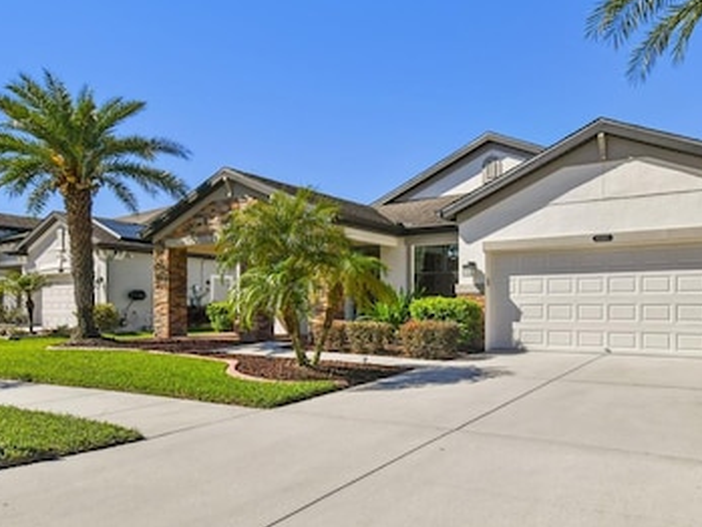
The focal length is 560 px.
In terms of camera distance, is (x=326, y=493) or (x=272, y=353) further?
(x=272, y=353)

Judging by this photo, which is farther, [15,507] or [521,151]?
[521,151]

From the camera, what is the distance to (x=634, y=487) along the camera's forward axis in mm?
4180

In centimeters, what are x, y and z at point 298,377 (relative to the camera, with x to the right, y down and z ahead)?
(-89, 206, 995)

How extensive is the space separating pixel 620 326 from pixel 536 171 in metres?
4.31

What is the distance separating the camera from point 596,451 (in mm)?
5165

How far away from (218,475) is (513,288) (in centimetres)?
1052

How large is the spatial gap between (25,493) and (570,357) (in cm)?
1060

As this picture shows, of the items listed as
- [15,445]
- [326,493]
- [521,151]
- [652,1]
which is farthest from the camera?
[521,151]

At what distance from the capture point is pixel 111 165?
18483mm

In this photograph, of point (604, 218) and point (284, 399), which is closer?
point (284, 399)

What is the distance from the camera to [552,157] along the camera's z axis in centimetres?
1348

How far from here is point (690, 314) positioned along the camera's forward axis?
452 inches

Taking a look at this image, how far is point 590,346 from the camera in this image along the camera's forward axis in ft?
41.1

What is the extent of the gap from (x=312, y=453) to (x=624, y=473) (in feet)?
9.67

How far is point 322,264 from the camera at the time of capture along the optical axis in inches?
406

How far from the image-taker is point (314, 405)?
7.93 m

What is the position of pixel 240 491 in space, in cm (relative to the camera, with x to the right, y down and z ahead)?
(-89, 188, 450)

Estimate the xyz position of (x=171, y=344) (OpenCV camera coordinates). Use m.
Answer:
(-5.00, 2.39, 16.28)

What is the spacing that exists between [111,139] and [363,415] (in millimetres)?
14233

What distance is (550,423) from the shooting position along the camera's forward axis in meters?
6.33

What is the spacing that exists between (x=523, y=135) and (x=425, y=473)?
18.7 m

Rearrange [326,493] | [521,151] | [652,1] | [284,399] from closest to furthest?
[326,493] < [284,399] < [652,1] < [521,151]
